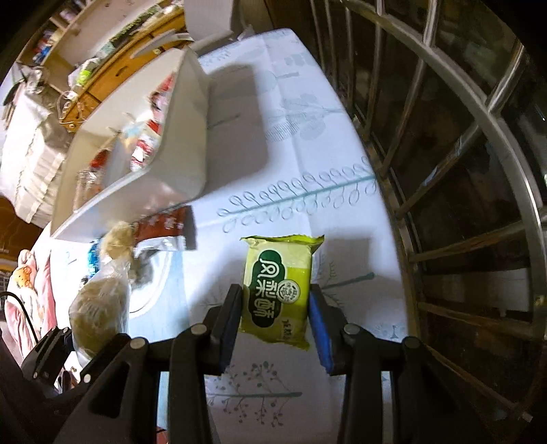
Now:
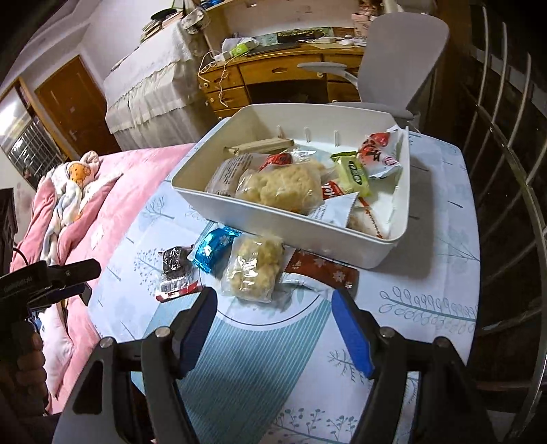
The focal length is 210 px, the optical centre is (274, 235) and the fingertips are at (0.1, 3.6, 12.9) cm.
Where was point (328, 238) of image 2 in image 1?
[136, 195]
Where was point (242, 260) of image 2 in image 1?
[104, 260]
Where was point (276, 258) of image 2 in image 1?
[127, 241]
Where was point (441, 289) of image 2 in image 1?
[294, 166]
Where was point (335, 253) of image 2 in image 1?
[156, 204]
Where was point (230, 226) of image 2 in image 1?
[101, 236]
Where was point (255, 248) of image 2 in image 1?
[107, 243]
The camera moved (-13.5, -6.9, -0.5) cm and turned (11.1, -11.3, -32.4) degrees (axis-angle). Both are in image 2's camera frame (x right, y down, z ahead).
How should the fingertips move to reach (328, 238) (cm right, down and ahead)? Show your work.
In image 1: (136, 195)
Lens distortion: too large to triangulate
Depth by eye ≈ 20.7 cm
Right of the camera = (x - centre x) · depth / focal length = (328 - 274) · 20.7 / 210 = 5.3 cm
Down from the camera = (y - centre y) · depth / focal length = (238 - 235) · 20.7 / 210 = 0.3 cm
From the fingertips = (right, down, depth) - fingertips = (5.3, 0.3, 20.7) - (0.1, 3.6, 12.9) = (5.2, -3.3, 7.8) cm
Between the fingers? no
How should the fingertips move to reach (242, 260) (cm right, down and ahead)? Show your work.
In image 1: (104, 260)
Lens distortion: too large to triangulate
Depth by eye ≈ 25.2 cm
Right of the camera = (x - centre x) · depth / focal length = (242 - 274) · 25.2 / 210 = -3.8 cm
Down from the camera = (y - centre y) · depth / focal length = (260 - 235) · 25.2 / 210 = 3.0 cm
From the fingertips = (right, down, depth) - fingertips = (-3.8, 3.0, 25.2) - (0.1, 3.6, 12.9) = (-3.9, -0.6, 12.3) cm
Between the fingers? no
